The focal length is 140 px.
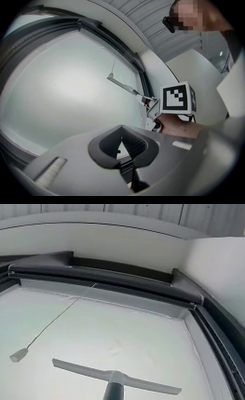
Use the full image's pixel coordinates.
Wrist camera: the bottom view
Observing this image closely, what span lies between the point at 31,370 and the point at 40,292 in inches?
16.90

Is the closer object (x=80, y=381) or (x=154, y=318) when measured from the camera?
(x=80, y=381)

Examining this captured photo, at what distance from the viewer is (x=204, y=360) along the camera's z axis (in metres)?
0.315

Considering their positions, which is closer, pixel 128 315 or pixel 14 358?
pixel 14 358

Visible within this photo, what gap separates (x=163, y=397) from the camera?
21.4 centimetres

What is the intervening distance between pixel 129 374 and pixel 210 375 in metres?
0.192

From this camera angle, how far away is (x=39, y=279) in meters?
0.523

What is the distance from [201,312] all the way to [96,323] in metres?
0.331

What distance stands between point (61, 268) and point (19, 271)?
208mm

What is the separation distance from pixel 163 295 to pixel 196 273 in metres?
0.401

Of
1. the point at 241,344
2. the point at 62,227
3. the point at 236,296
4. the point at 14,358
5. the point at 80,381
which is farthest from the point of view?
the point at 62,227

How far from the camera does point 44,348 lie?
0.276 metres

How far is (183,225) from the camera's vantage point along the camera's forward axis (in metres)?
1.299

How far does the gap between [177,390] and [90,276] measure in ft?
1.440

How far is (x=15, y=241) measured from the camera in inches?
48.93

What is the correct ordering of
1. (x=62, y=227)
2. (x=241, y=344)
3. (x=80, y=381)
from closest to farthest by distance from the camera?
(x=80, y=381) < (x=241, y=344) < (x=62, y=227)

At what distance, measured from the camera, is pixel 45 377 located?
20.8 cm

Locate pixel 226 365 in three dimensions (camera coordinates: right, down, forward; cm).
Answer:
(21.9, 11.7, 23.5)

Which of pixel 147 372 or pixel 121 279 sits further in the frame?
pixel 121 279

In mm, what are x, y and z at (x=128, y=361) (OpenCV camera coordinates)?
(16, 128, 290)

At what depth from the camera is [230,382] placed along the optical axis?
0.205 meters

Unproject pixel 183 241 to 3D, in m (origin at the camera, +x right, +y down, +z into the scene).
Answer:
(0.464, -0.483, 1.087)

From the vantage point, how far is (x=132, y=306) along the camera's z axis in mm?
540
